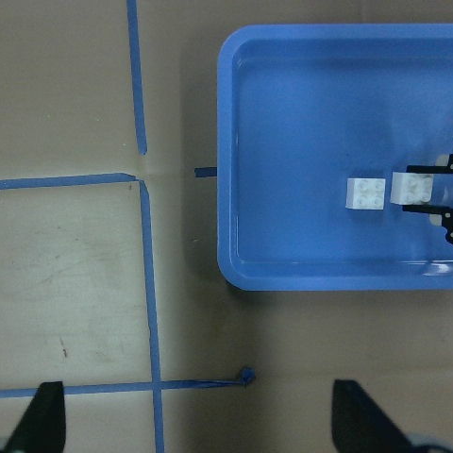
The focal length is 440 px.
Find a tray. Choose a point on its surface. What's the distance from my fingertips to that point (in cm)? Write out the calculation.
Where the fingertips would meet: at (200, 385), depth ≈ 16.0 cm
Tray: at (288, 142), depth ≈ 46.5 cm
Forward = object depth - fingertip depth = 46.5 - 16.0 = 30.5 cm
Right of the fingertips ≈ 11.7 cm
Down from the fingertips ≈ -14.9 cm
Total distance = √(forward² + right² + down²) = √(30.5² + 11.7² + (-14.9)²) = 35.9 cm
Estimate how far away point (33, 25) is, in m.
0.46
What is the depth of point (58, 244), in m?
0.48
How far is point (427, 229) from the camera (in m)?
0.47
